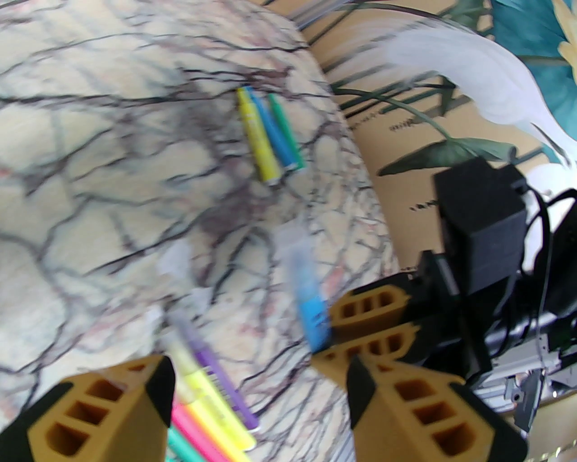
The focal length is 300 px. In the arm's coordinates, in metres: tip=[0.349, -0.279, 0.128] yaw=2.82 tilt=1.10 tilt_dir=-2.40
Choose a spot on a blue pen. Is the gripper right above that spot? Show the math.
Blue pen: pixel (279, 143)
Spot straight below the gripper: (119, 346)
Offset right in the image ~ 0.151 m
Offset up in the image ~ 0.231 m
Image right, in the arm's axes = (cos(yaw), sin(yaw)) = (cos(2.82), sin(2.82)) = (-0.949, 0.316)
Image up, in the arm's axes = (-sin(yaw), cos(yaw)) = (-0.316, -0.949)
Move = offset right * image right + offset up * image up = 0.151 * (-0.949, 0.316) + 0.231 * (-0.316, -0.949) = (-0.216, -0.172) m
New position = tip + move = (0.349, -0.279) + (-0.216, -0.172) = (0.133, -0.451) m
Distance to move = sqrt((-0.216)**2 + (-0.172)**2) = 0.276 m
Lined up (within 0.02 m)? 0.276 >= 0.02, so no
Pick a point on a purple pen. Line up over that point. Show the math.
Purple pen: pixel (199, 347)
Spot straight below the gripper: (119, 346)
Offset right in the image ~ 0.058 m
Offset up in the image ~ 0.004 m
Image right, in the arm's axes = (cos(yaw), sin(yaw)) = (cos(2.82), sin(2.82)) = (-0.949, 0.316)
Image up, in the arm's axes = (-sin(yaw), cos(yaw)) = (-0.316, -0.949)
Move = offset right * image right + offset up * image up = 0.058 * (-0.949, 0.316) + 0.004 * (-0.316, -0.949) = (-0.056, 0.015) m
New position = tip + move = (0.349, -0.279) + (-0.056, 0.015) = (0.293, -0.264) m
Distance to move = sqrt((-0.056)**2 + 0.015**2) = 0.058 m
Lined up before moving (within 0.02 m)? 0.058 >= 0.02, so no
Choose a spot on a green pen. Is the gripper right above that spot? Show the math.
Green pen: pixel (283, 122)
Spot straight below the gripper: (119, 346)
Offset right in the image ~ 0.161 m
Offset up in the image ~ 0.273 m
Image right, in the arm's axes = (cos(yaw), sin(yaw)) = (cos(2.82), sin(2.82)) = (-0.949, 0.316)
Image up, in the arm's axes = (-sin(yaw), cos(yaw)) = (-0.316, -0.949)
Move = offset right * image right + offset up * image up = 0.161 * (-0.949, 0.316) + 0.273 * (-0.316, -0.949) = (-0.239, -0.208) m
New position = tip + move = (0.349, -0.279) + (-0.239, -0.208) = (0.110, -0.487) m
Distance to move = sqrt((-0.239)**2 + (-0.208)**2) = 0.317 m
Lined up (within 0.02 m)? 0.317 >= 0.02, so no
